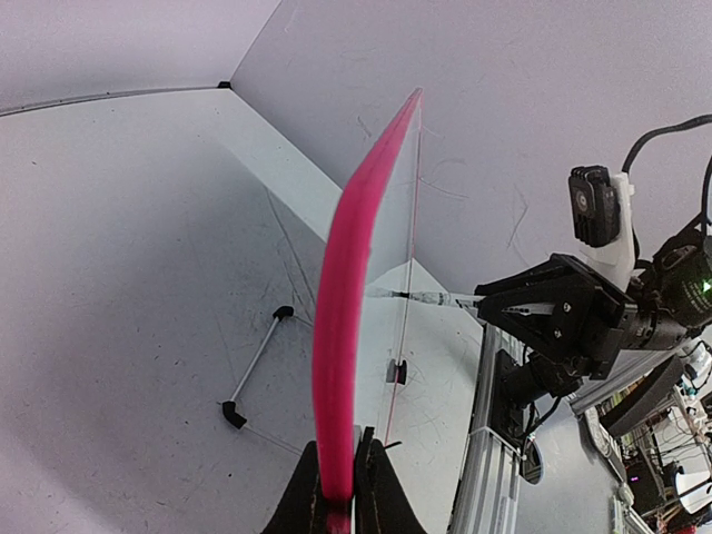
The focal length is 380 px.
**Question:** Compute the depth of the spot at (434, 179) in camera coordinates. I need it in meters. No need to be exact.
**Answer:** 0.67 meters

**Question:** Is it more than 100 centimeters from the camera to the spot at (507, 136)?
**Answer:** No

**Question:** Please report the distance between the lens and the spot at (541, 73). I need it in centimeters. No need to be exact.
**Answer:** 53 centimeters

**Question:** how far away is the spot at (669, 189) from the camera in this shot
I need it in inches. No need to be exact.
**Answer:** 20 inches

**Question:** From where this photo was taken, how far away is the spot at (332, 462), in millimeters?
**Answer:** 62 millimeters

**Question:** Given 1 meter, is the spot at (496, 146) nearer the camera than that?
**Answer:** Yes

